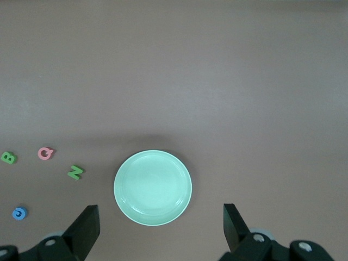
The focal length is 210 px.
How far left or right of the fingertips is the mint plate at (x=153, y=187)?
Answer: Left by 0.044 metres
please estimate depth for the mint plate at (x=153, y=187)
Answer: About 0.554 metres
